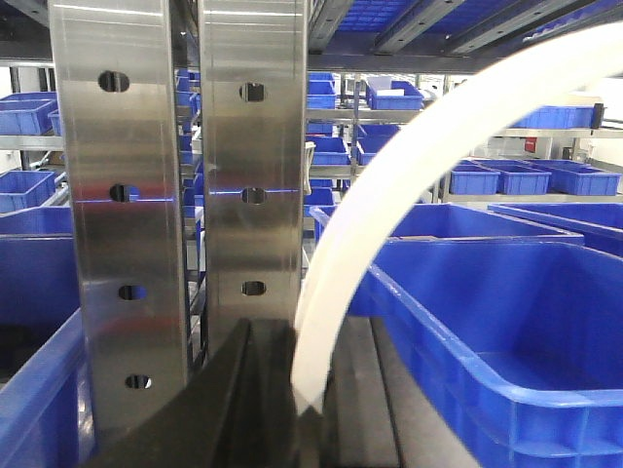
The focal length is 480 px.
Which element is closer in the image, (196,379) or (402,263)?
(196,379)

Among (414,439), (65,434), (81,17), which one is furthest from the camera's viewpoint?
(65,434)

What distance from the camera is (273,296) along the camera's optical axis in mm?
257

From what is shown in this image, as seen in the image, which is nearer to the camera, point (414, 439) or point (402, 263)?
point (414, 439)

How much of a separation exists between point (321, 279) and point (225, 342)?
0.03 meters

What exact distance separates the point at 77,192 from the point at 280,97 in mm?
96

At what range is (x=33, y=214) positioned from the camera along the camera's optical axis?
0.85 meters

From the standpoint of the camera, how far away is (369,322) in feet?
0.35

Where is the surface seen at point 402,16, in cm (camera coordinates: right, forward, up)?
(15.9, 75.3, 30.5)

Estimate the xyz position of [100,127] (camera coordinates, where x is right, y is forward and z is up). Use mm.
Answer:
(-83, 199, 35)

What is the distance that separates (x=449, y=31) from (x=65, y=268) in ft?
2.50

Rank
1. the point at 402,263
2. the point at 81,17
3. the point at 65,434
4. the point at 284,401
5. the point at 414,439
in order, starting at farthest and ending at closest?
the point at 402,263, the point at 65,434, the point at 81,17, the point at 284,401, the point at 414,439

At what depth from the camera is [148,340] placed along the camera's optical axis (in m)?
0.24

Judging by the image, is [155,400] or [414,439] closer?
[414,439]

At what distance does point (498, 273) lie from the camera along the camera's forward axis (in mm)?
677

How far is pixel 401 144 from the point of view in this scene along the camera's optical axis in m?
0.09

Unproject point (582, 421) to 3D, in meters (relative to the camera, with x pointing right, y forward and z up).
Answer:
(0.152, 0.261, -0.113)

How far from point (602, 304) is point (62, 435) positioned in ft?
1.98

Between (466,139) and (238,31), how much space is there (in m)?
0.14

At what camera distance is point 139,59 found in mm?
196

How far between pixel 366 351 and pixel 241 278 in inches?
6.17

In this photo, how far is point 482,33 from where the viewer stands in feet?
2.71

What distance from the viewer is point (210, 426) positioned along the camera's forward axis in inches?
2.96
